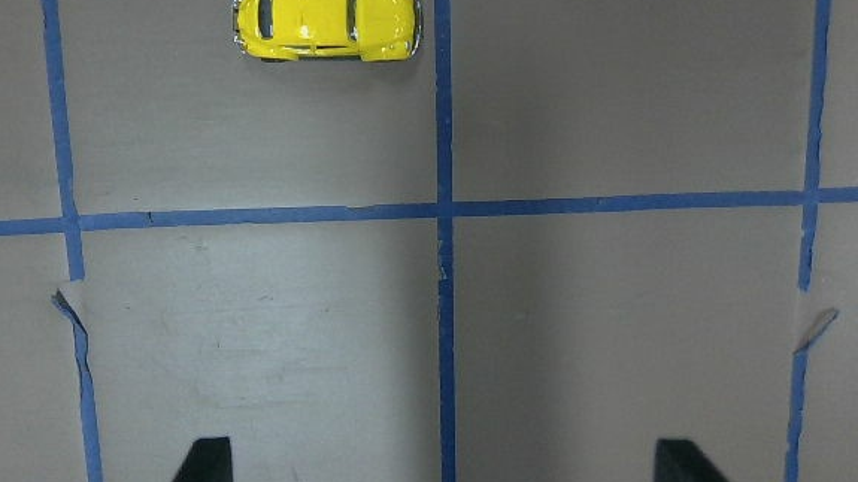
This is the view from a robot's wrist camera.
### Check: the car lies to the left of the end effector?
Yes

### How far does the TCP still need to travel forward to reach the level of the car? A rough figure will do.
25 centimeters

